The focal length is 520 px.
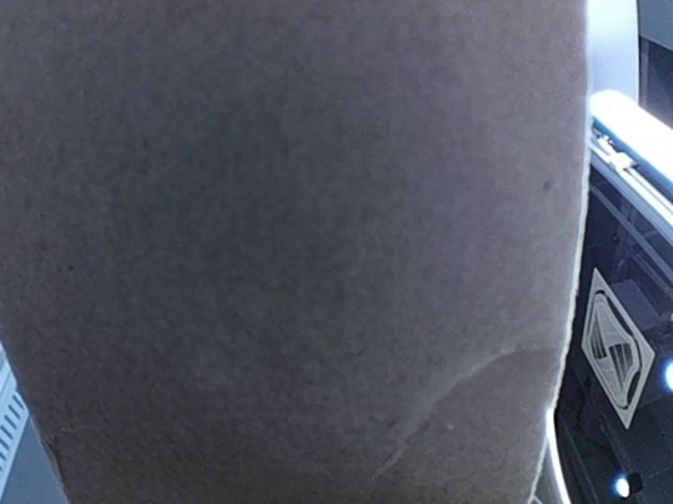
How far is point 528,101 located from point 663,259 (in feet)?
12.156

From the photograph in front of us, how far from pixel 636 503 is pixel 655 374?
37.00 inches

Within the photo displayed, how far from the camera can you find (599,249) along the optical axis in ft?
11.921

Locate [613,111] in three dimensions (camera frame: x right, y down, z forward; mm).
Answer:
(449, -218, 743)

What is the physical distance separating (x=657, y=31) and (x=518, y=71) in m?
3.219

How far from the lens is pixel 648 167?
2.069 feet

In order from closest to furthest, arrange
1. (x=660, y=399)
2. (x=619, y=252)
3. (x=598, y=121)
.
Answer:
(x=598, y=121) < (x=660, y=399) < (x=619, y=252)

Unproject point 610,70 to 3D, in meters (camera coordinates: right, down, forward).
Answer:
(0.506, -0.322, 0.828)

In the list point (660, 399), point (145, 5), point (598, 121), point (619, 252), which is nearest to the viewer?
point (145, 5)

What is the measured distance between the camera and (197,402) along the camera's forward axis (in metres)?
0.052

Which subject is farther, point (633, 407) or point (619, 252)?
point (619, 252)

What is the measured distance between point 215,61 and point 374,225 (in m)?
0.020

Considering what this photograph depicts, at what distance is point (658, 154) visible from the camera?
626mm

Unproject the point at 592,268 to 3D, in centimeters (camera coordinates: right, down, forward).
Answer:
(198.1, 14.6, 372.7)

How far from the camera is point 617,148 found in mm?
709

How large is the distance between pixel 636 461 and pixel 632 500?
0.943 feet

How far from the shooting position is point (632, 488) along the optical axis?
3026 mm

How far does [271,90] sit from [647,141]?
780 millimetres

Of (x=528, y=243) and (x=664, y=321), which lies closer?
(x=528, y=243)

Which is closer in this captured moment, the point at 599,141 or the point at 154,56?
the point at 154,56

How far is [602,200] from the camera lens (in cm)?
347.3

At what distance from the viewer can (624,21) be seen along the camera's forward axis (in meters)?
0.775

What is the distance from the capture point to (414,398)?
0.053 meters
